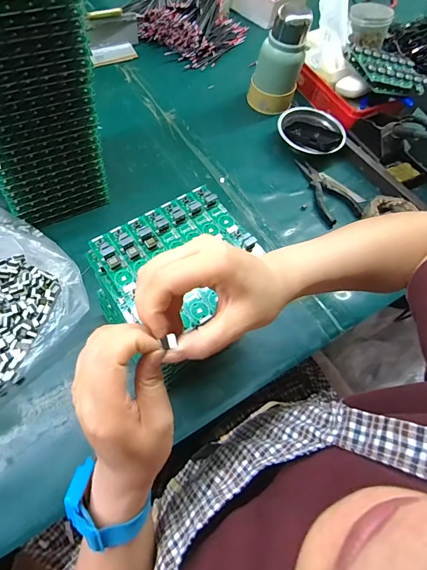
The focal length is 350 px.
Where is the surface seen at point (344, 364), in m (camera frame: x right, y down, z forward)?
(0.300, 0.178, 0.869)

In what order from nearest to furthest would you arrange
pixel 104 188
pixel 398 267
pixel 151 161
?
pixel 398 267 < pixel 104 188 < pixel 151 161

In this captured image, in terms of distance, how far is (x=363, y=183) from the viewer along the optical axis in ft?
2.16

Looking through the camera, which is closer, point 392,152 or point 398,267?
point 398,267

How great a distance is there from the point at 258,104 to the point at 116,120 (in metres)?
0.29

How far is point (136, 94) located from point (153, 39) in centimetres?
18.7

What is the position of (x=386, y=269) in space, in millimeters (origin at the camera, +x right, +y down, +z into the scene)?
(155, -16, 332)

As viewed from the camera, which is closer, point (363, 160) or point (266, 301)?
point (266, 301)

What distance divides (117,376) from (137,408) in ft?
0.13

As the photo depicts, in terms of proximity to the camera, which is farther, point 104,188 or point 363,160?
point 363,160

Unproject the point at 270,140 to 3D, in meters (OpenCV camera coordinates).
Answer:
(0.111, -0.289, 0.684)

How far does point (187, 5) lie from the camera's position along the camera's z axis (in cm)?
71.3

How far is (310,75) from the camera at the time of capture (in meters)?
0.70

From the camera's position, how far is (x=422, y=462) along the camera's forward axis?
226 mm

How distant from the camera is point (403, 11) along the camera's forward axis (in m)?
1.07

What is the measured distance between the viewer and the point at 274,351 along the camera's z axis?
0.49 m

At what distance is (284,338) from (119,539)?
0.31 meters

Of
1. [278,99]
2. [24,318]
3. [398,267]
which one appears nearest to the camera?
[398,267]

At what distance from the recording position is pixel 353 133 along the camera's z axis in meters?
0.68

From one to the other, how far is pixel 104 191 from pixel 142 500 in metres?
0.45

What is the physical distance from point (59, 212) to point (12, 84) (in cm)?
21.3

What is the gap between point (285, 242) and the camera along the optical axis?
1.921 ft

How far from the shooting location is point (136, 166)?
0.61 metres
